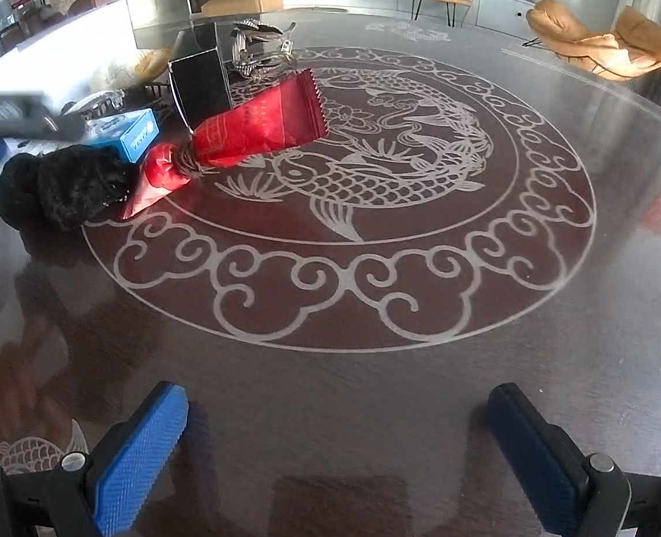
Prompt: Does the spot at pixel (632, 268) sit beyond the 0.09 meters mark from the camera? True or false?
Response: True.

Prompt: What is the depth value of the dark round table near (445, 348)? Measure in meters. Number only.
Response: 0.12

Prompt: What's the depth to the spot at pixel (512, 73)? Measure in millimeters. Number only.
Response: 303

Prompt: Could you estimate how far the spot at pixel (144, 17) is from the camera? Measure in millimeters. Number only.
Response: 2870

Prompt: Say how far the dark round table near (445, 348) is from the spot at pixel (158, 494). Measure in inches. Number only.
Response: 4

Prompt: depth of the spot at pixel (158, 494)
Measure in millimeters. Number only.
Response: 93

